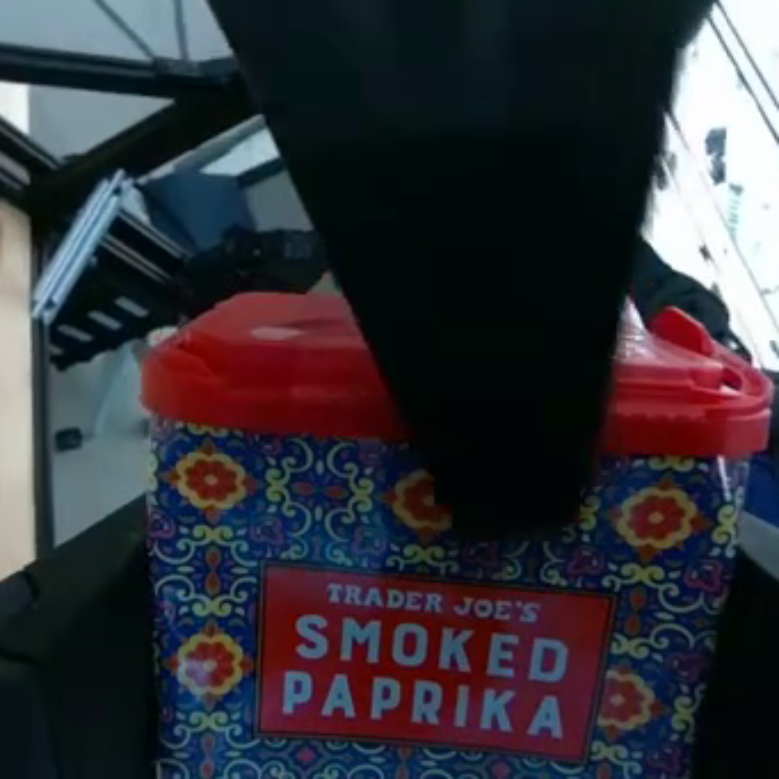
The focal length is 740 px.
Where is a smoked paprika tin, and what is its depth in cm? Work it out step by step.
Pixel: (382, 649)
Opposite edges: (150, 535), (735, 539)
Size in the image = sqrt((735 - 150)**2 + (539 - 535)**2) = 585 px
Actual size ~ 5.7 cm
Distance from the camera = focal length * actual size / size in the image = 740 * 5.7 / 585 = 7.2 cm
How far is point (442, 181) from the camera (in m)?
0.052
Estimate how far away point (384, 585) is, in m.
0.073
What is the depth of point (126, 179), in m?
0.669
